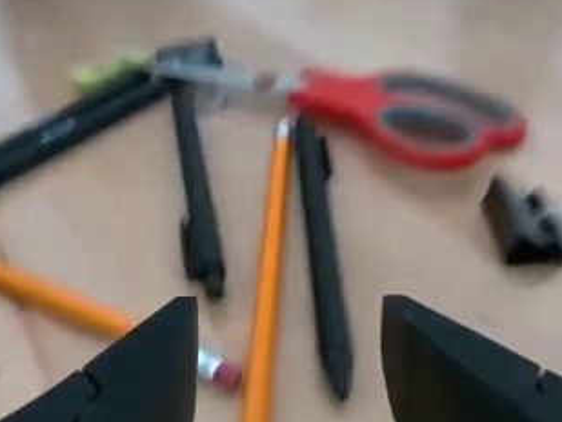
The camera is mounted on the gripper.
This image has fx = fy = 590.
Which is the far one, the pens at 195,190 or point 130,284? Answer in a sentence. It's the pens at 195,190.
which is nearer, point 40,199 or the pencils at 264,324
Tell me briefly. Looks like the pencils at 264,324.
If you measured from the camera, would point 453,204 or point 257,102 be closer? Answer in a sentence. That's point 453,204.
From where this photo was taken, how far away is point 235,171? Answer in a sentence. I'd say 246 mm.
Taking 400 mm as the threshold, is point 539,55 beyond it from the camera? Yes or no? no
